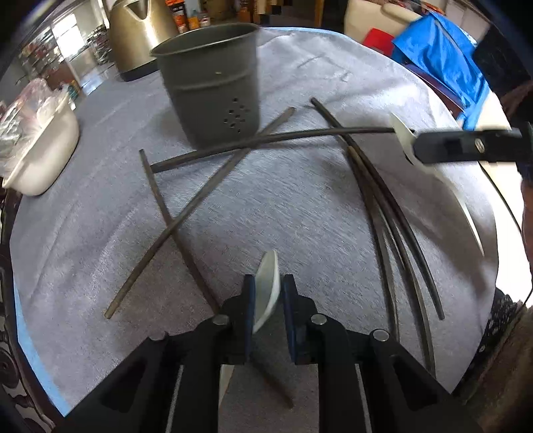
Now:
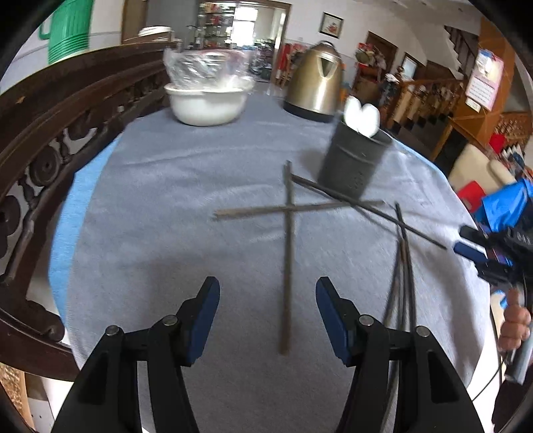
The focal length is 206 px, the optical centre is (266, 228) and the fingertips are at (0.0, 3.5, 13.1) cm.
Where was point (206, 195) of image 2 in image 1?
[89, 283]
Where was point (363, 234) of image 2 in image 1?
[292, 177]
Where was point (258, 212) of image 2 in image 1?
[144, 266]
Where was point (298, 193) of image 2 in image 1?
[174, 187]
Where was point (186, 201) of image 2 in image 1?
[83, 304]
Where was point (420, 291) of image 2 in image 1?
[410, 206]
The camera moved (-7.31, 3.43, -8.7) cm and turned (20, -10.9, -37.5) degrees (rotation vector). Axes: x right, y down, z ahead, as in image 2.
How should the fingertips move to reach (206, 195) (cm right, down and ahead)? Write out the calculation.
In image 1: (89, 283)
Lens distortion: too large to triangulate
Depth ≈ 23.7 cm
Right of the camera ≈ -7.2 cm
Down from the camera ≈ -4.0 cm
From the fingertips = (right, down, depth) - fingertips = (-7.2, -4.0, 23.7) - (0.0, 3.5, 13.1) = (-7.2, -7.5, 10.6) cm
Would closing now pinch that exact spot? no
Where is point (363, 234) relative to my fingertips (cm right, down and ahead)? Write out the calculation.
In image 1: (292, 177)
Lens distortion: small
Corrected for the turn = (292, 177) rotated by (-20, 10.9, 37.5) degrees = (334, 285)
Parallax in y = 285 - 234 = 51 px
Pixels from centre = 285 - 228 = 57 px
Depth = (focal length * move down - pixels from centre * move ahead) / parallax = (206 * 3.43 - 57 * (-8.7)) / 51 = (706.58 - (-495.9)) / 51 = 1202.48 / 51 = 23.6 cm
Right of the camera ≈ 12.1 cm
Down from the camera ≈ 0.7 cm
From the fingertips = (right, down, depth) - fingertips = (12.1, 0.7, 23.6) - (0.0, 3.5, 13.1) = (12.1, -2.8, 10.5) cm
Would closing now pinch that exact spot? no
